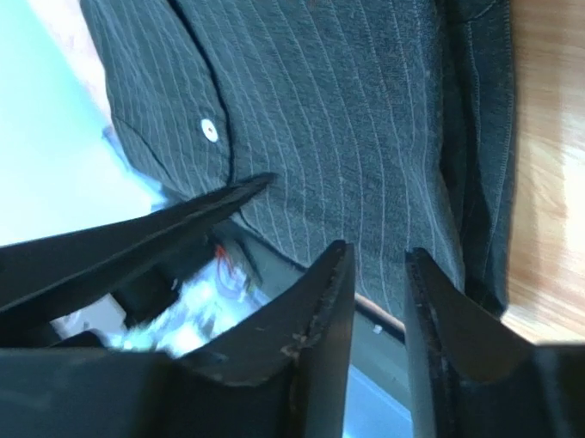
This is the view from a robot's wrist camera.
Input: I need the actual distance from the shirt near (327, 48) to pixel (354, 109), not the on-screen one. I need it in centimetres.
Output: 2.4 cm.
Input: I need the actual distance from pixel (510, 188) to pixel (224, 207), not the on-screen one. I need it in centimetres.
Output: 9.9 cm.
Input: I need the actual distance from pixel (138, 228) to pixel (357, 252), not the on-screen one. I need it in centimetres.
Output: 12.0 cm.
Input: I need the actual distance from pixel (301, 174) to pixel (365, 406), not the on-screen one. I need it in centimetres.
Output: 43.9 cm.
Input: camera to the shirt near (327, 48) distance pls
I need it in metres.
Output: 0.181 m.
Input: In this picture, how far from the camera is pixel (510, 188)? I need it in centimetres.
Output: 18.9 cm.
